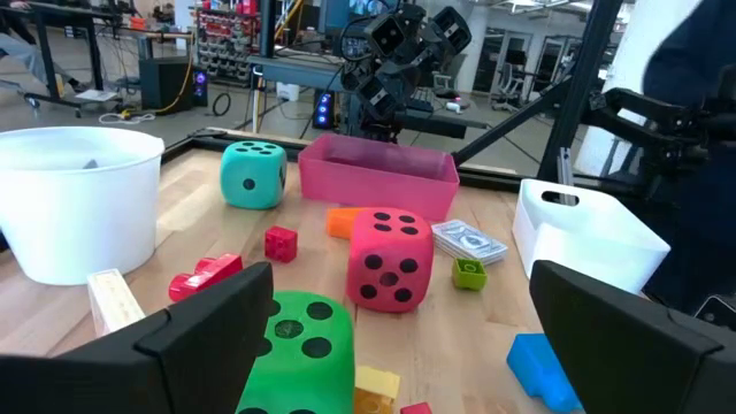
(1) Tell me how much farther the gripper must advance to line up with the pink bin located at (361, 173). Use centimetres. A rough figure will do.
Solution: 44 cm
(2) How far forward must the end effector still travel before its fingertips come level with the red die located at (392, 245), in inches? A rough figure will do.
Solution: 8 in
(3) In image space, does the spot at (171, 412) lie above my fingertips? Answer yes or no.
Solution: no
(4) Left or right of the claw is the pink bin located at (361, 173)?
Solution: left
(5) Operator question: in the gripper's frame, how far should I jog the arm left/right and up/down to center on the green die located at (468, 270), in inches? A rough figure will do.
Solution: right: 4 in, then down: 6 in
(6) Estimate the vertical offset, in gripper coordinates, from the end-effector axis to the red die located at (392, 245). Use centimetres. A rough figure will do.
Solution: down: 9 cm
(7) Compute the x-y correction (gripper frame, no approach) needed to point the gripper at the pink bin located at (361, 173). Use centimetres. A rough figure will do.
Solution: left: 3 cm, then down: 8 cm
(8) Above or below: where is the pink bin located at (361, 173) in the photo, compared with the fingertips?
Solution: above
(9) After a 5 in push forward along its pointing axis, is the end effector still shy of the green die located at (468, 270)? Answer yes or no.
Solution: yes
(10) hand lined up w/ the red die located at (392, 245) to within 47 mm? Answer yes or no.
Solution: no
